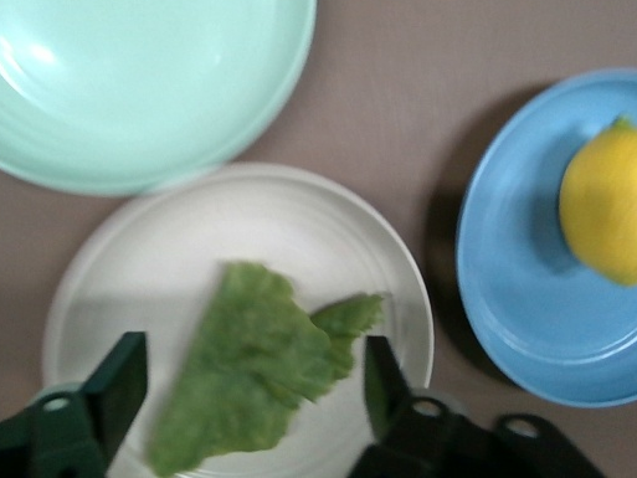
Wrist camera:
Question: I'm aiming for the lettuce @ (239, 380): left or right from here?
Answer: left

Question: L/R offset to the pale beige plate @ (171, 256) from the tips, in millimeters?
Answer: left: 49

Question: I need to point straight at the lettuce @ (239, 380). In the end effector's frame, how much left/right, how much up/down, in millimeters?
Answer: left: 14 / down: 47

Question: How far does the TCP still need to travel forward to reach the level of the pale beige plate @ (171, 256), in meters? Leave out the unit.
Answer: 0.088

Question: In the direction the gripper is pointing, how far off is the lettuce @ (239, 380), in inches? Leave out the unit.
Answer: 3.3

